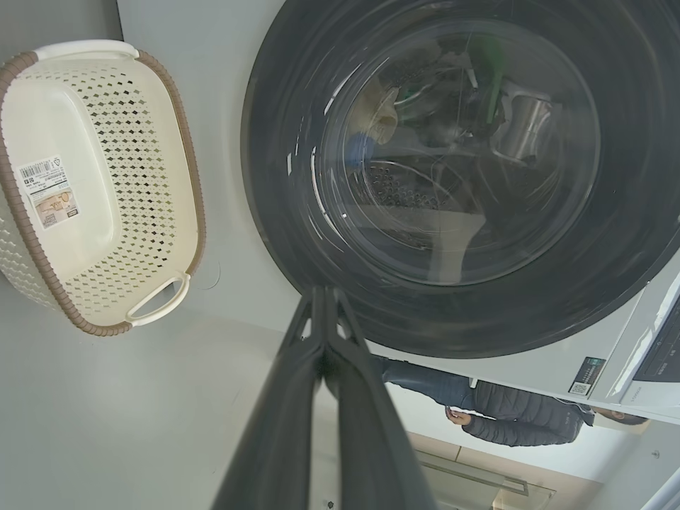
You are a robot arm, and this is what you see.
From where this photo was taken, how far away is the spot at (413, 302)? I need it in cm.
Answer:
47.1
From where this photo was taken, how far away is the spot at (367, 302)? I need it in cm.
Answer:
47.7
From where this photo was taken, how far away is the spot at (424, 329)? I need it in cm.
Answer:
46.7
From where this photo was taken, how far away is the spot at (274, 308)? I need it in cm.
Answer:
52.7
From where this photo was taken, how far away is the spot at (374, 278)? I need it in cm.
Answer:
48.8
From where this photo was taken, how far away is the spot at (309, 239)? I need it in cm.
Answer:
48.1
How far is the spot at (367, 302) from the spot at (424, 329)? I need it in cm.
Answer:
8.3
